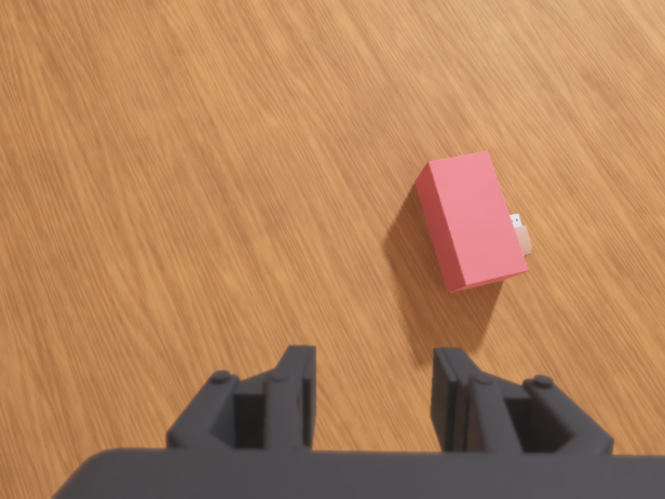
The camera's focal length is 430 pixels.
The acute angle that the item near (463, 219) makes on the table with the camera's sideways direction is 77°.
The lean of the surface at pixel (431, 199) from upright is 0°.
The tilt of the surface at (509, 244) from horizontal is 0°.
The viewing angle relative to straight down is 14°.
